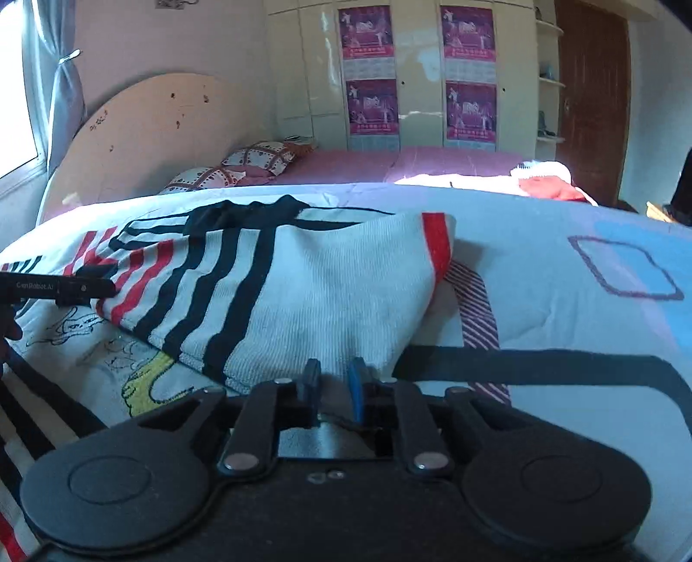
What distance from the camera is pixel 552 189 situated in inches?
38.39

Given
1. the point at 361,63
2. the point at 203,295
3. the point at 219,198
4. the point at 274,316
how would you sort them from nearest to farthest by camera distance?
the point at 274,316
the point at 203,295
the point at 219,198
the point at 361,63

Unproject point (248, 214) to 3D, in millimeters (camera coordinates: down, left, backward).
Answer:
(-93, 103, -353)

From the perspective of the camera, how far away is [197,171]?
4.007ft

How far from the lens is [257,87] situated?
201.3 cm

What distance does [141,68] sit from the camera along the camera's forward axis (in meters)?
1.05

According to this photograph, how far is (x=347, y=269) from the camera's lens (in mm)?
225

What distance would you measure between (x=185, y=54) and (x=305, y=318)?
193.7 cm

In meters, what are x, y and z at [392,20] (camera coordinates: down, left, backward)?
(-2.010, -0.393, -1.688)

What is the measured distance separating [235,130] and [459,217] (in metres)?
1.98

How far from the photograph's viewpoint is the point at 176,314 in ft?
0.70

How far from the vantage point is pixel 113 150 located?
40.08 inches

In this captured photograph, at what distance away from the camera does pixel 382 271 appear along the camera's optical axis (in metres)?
0.22

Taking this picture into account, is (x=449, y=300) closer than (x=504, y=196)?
Yes

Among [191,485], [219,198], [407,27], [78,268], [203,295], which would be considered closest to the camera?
[191,485]

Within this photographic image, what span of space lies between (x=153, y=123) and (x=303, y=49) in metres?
1.48

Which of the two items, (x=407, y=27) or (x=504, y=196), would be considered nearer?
(x=504, y=196)

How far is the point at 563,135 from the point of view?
85.01 inches

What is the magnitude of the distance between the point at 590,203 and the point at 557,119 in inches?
77.03

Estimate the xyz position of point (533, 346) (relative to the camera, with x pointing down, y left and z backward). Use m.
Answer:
(0.031, -0.118, -0.169)

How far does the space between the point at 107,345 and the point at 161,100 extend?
5.156 ft

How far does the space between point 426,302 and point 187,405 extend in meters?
0.15

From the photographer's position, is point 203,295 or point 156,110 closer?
point 203,295
